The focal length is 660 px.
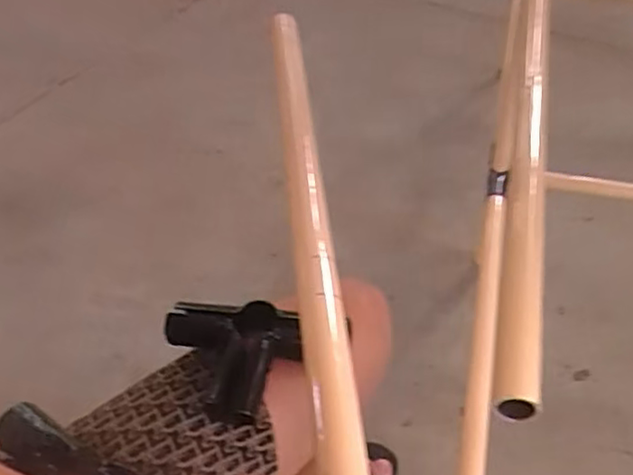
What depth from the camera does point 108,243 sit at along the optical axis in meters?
1.56

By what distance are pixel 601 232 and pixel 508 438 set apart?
0.48m

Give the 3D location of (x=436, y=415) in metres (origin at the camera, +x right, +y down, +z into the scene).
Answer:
(0.175, 0.260, 0.951)

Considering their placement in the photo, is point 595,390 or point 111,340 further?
point 111,340

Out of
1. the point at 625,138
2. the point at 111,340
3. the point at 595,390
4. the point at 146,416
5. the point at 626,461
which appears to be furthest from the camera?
the point at 625,138

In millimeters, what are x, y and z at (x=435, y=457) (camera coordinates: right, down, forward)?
(170, 314, 932)

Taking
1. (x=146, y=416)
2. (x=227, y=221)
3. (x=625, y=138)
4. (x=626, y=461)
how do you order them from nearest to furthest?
(x=146, y=416) < (x=626, y=461) < (x=625, y=138) < (x=227, y=221)

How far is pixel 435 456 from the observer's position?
0.93m

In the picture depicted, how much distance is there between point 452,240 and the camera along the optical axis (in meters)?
1.19

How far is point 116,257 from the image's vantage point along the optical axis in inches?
59.40

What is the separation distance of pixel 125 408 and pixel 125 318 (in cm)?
76.3

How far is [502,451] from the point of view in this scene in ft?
2.93

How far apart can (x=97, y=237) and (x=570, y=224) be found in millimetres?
1061

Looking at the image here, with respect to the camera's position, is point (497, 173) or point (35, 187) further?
point (35, 187)

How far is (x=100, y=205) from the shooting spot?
1592 millimetres

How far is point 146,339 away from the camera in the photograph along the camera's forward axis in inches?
45.91

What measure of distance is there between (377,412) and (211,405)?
0.59 m

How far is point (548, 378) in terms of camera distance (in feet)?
3.21

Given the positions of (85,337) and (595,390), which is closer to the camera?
(595,390)

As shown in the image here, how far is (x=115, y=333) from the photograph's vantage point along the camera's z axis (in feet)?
3.89

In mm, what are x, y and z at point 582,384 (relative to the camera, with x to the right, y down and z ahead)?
(414, 228, 1005)

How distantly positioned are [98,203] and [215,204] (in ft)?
1.03

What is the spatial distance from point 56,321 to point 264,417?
2.826 feet
